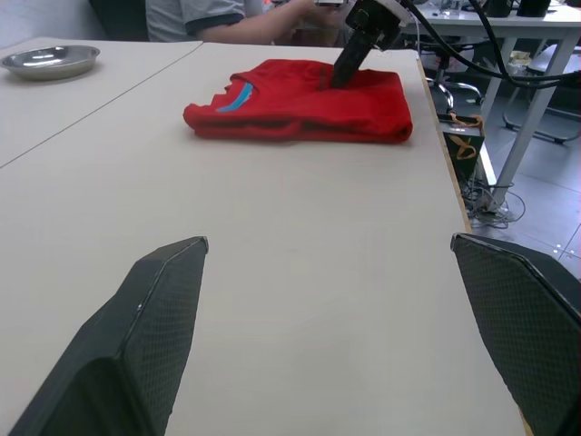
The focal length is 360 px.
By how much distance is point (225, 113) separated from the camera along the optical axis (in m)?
0.364

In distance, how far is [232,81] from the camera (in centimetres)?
47.4

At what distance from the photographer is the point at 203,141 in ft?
1.178

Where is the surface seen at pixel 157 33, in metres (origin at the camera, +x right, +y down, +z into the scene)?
(-0.344, -0.475, 0.914)

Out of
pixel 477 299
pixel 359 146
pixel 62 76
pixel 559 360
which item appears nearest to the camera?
pixel 559 360

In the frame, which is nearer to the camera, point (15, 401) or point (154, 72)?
point (15, 401)

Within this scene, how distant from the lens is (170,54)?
2.221 ft

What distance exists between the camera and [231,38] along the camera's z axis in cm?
85.9

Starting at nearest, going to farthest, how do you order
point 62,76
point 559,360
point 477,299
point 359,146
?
point 559,360 < point 477,299 < point 359,146 < point 62,76

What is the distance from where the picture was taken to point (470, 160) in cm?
121.4

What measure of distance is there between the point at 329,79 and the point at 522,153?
38.25 inches

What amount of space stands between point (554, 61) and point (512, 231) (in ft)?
1.931

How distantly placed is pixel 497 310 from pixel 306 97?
36.1cm

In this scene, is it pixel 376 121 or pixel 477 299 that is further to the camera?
pixel 376 121

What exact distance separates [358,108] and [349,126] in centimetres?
3.6

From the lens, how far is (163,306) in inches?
2.72

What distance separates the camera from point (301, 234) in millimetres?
238

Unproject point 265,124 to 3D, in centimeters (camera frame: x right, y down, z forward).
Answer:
(-2.6, -9.4, 36.7)

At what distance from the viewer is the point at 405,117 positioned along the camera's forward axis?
14.14 inches

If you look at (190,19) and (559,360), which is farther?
(190,19)

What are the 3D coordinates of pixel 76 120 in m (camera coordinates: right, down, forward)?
(-0.250, -0.113, 0.412)

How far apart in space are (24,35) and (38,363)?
2.468ft

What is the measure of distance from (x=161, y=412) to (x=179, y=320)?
18 mm
